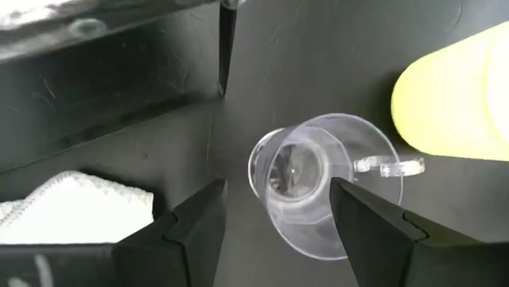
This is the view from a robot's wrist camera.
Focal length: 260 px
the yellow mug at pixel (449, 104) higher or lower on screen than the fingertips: Higher
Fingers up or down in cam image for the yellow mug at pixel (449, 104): Up
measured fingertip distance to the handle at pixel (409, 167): 74 millimeters
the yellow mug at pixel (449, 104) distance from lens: 158 millimeters
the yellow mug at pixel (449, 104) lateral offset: 109 millimeters right
